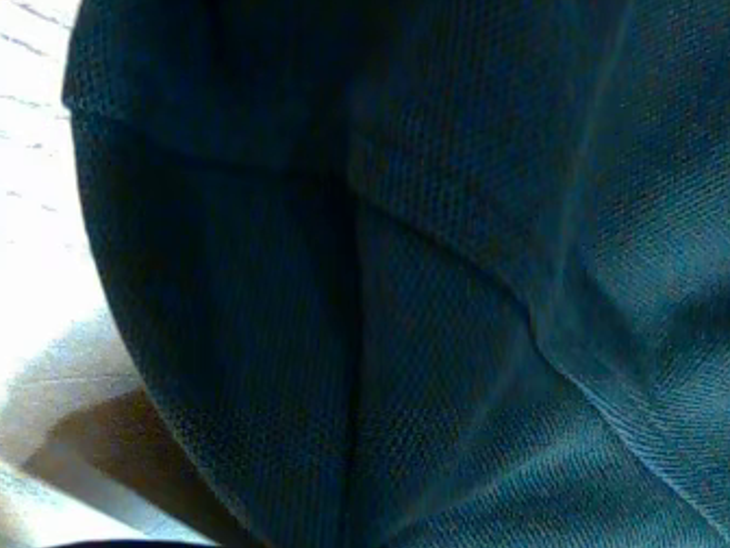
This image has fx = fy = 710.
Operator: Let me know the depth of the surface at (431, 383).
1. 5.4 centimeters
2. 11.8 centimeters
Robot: 2. 11.8 centimeters
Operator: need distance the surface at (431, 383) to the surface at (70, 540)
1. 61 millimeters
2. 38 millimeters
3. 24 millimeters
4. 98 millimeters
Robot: 4. 98 millimeters
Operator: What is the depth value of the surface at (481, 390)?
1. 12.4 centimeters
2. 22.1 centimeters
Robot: 1. 12.4 centimeters
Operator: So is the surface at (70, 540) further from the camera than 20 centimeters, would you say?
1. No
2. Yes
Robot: 1. No
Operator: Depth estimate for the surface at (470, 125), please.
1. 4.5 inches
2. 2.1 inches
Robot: 1. 4.5 inches
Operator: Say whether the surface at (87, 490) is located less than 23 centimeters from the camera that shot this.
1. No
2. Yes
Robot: 2. Yes
